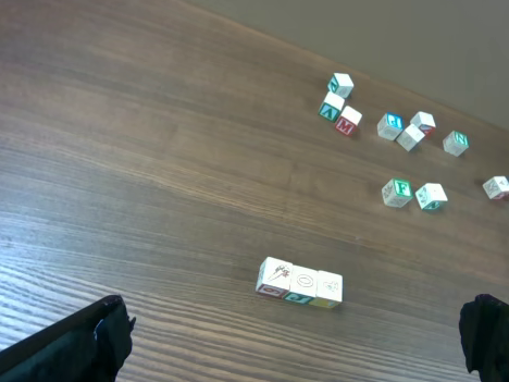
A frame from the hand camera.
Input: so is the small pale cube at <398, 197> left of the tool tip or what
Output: no
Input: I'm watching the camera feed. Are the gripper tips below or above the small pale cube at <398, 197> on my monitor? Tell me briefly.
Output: In the picture, the gripper tips are below the small pale cube at <398, 197>.
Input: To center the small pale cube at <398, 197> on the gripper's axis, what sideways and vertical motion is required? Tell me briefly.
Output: It's 0.138 m right and 0.159 m down.
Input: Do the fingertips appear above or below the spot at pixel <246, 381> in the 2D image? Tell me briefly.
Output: In the 2D image, the fingertips are above the spot at pixel <246, 381>.
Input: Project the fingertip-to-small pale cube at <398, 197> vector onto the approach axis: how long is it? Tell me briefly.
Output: Approximately 0.374 m.
